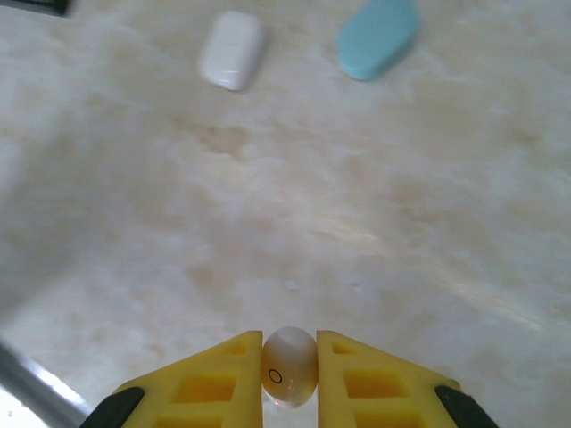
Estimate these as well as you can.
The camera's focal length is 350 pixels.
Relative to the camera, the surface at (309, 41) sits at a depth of 276 mm.
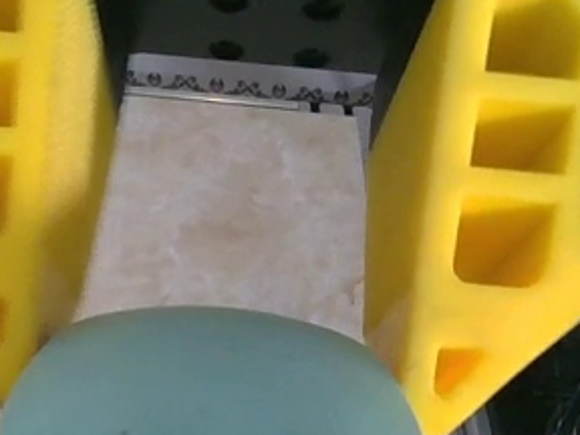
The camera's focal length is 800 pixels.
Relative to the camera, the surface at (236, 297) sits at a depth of 500 mm.
